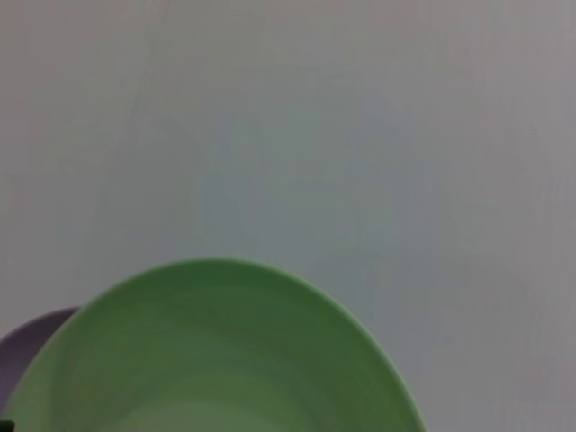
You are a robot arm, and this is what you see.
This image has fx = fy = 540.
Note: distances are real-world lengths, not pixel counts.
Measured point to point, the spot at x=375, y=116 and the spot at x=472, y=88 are 109mm apart.
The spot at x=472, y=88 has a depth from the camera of 603mm.
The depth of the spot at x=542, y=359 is 532mm.
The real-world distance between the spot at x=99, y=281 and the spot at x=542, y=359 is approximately 470mm.
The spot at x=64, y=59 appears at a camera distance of 679mm.
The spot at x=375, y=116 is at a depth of 613mm.
